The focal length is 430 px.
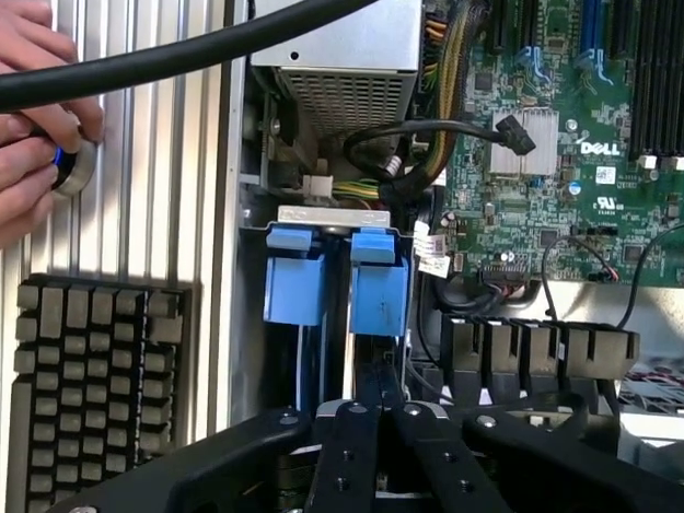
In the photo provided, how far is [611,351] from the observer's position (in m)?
0.227

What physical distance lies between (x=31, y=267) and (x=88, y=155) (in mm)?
104

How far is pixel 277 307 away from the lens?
0.173 m

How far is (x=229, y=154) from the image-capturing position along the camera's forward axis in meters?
0.160

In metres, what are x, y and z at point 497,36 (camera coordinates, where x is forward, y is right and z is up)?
(0.289, 0.105, 0.149)

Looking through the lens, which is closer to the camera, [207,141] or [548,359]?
[548,359]

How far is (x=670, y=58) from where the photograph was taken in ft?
0.950

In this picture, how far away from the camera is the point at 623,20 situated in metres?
0.287

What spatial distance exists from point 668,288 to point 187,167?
1.198 ft

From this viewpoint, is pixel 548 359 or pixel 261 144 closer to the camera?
pixel 261 144

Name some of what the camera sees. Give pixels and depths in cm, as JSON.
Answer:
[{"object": "disk", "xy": [379, 290], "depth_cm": 16.9}, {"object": "round knob", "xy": [73, 167], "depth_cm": 32.8}]

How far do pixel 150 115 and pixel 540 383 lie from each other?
0.333m

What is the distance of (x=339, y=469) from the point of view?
0.266 ft

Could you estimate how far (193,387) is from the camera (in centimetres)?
33.7

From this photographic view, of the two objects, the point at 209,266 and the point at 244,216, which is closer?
the point at 244,216

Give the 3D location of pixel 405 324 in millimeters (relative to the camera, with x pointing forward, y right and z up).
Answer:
(174, 26, -27)

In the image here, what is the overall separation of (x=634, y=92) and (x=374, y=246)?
10.05 inches

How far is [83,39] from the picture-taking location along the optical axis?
1.111 feet
